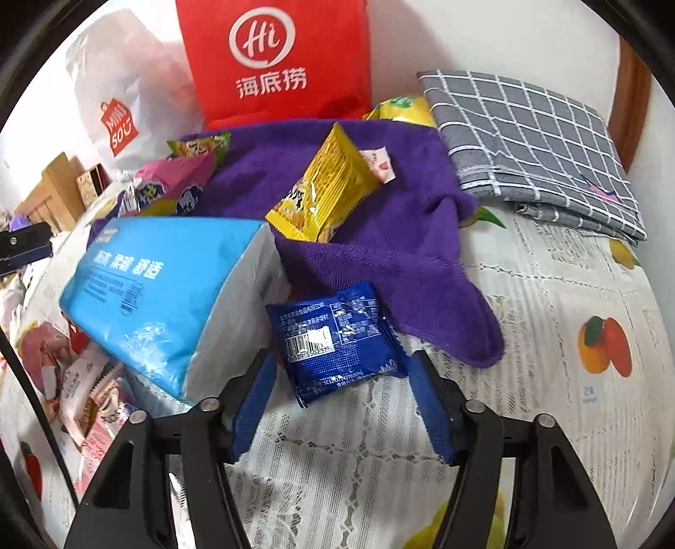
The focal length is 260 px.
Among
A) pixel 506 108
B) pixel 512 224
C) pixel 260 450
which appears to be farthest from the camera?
pixel 506 108

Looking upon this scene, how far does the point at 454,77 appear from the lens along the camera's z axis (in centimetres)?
23.3

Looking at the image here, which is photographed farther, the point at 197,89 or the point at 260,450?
the point at 197,89

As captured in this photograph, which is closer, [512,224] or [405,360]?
[405,360]

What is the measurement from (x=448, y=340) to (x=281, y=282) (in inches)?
3.85

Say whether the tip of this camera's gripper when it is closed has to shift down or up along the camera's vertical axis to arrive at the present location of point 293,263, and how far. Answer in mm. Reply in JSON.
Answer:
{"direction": "up", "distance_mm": 49}

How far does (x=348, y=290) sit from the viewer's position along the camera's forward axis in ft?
0.424

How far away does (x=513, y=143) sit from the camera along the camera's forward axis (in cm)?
20.7

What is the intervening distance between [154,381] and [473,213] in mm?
199

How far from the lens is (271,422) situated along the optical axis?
11.5 centimetres

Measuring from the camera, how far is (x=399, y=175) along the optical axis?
0.716 feet

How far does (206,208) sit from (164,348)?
0.606 ft

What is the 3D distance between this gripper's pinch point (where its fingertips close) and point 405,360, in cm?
3.0

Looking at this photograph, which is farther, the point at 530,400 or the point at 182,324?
the point at 530,400

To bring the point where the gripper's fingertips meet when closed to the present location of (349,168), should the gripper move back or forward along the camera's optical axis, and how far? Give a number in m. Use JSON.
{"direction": "forward", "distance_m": 0.038}

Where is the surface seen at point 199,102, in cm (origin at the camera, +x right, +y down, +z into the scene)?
(-20.0, -25.8, 25.2)

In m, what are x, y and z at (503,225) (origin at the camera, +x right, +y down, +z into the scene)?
(0.137, -0.053, 0.188)

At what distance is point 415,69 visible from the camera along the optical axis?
27.9 cm

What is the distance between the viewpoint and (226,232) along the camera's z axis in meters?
0.110

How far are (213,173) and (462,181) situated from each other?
0.887 feet

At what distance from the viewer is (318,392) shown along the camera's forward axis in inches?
4.54

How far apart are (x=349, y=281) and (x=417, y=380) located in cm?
6.0

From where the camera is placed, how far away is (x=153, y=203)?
0.551 ft

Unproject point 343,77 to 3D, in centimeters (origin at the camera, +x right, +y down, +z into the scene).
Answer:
(0.1, -23.4, 22.1)

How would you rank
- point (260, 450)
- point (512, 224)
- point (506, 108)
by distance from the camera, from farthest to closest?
point (506, 108)
point (512, 224)
point (260, 450)

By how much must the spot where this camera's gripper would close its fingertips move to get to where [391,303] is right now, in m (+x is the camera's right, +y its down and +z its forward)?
(0.024, -0.028, 0.002)

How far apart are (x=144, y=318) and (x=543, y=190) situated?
11.46 inches
